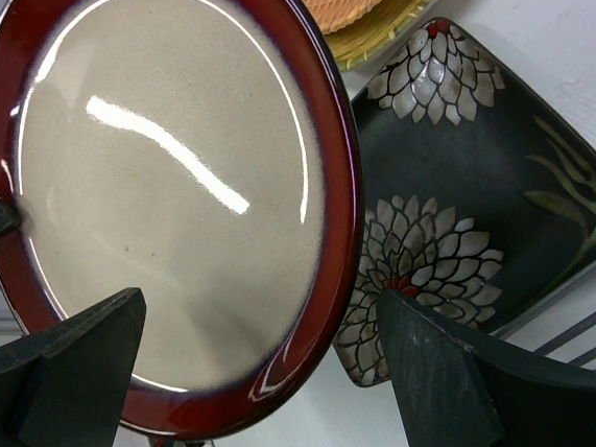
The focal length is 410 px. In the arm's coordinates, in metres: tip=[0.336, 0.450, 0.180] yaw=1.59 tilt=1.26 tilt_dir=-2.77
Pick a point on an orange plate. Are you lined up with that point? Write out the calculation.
Orange plate: pixel (346, 5)
Spot straight below the gripper: (258, 294)
Error right in the image ≈ -0.040 m (measured parallel to the ground, though from here the point appears right of the landing spot)
Error up in the image ≈ 0.240 m
Image right, in the arm's axes = (cos(yaw), sin(yaw)) = (cos(1.59), sin(1.59)) = (-0.019, 1.000)
Image up, in the arm's axes = (-sin(yaw), cos(yaw)) = (-1.000, -0.019)
Move = error right × image right + error up × image up = -0.040 × (-0.019, 1.000) + 0.240 × (-1.000, -0.019) = (-0.239, -0.045) m
Goal = tip + move = (0.336, 0.450) + (-0.239, -0.045) = (0.097, 0.405) m
Length of the move = √((-0.239)² + (-0.045)²) = 0.243 m
Lined up (within 0.02 m)? 0.243 ≥ 0.02, so no
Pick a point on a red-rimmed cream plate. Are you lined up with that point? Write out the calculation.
Red-rimmed cream plate: pixel (169, 197)
Spot straight below the gripper: (258, 294)
Error right in the image ≈ -0.033 m
Error up in the image ≈ 0.041 m
Image right, in the arm's axes = (cos(yaw), sin(yaw)) = (cos(1.59), sin(1.59)) = (-0.019, 1.000)
Image up, in the arm's axes = (-sin(yaw), cos(yaw)) = (-1.000, -0.019)
Move = error right × image right + error up × image up = -0.033 × (-0.019, 1.000) + 0.041 × (-1.000, -0.019) = (-0.040, -0.034) m
Goal = tip + move = (0.336, 0.450) + (-0.040, -0.034) = (0.296, 0.416) m
Length of the move = √((-0.040)² + (-0.034)²) = 0.052 m
Lined up (within 0.02 m)? 0.052 ≥ 0.02, so no
